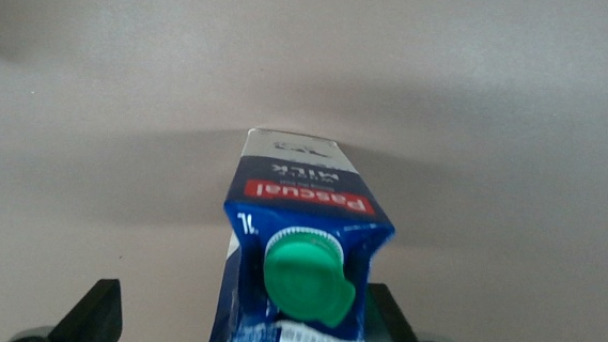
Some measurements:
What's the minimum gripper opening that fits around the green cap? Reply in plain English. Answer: Somewhere near 3 cm.
